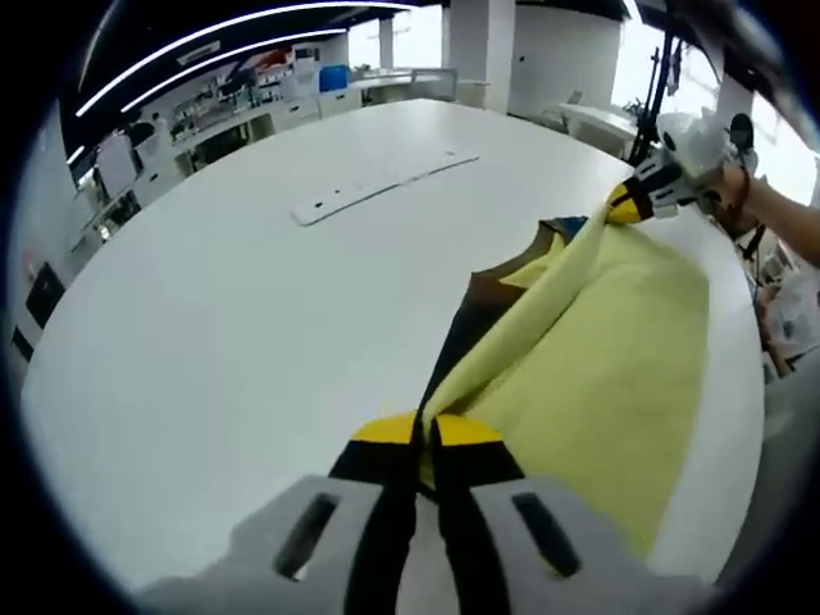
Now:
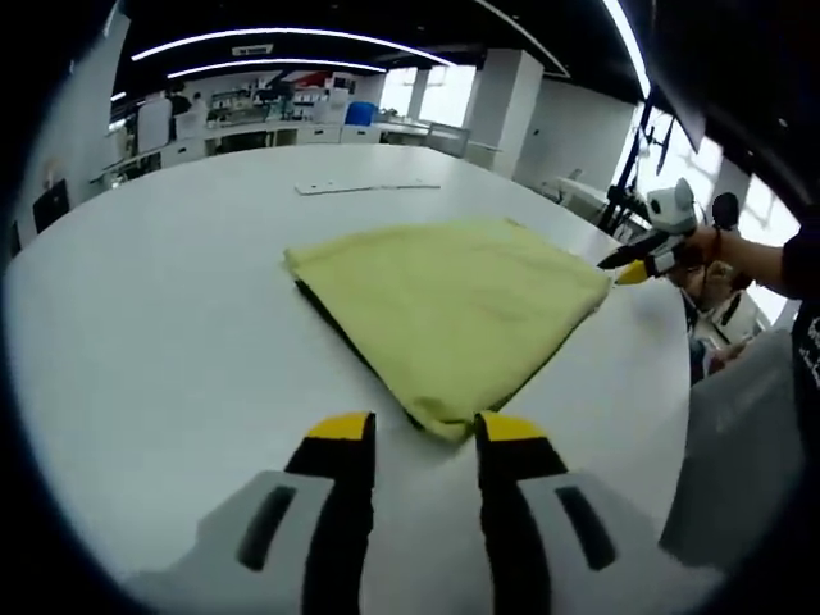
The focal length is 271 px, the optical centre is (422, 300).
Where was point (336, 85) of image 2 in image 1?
[298, 57]
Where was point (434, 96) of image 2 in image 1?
[404, 42]
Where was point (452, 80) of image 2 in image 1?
[419, 22]
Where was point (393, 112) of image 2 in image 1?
[366, 67]
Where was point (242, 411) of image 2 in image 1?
out of view
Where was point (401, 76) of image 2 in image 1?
[364, 31]
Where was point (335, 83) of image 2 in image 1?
[296, 56]
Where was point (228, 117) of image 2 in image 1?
[196, 123]
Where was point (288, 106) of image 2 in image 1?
[255, 92]
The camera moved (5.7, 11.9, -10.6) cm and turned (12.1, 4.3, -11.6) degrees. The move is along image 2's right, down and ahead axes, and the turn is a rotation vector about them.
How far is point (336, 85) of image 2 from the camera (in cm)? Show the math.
Match in image 1: (298, 57)
Lens distortion: too large to triangulate
Depth ≈ 361.3 cm
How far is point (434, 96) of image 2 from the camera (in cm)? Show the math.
Match in image 1: (404, 42)
Lens distortion: too large to triangulate
Depth ≈ 481.9 cm
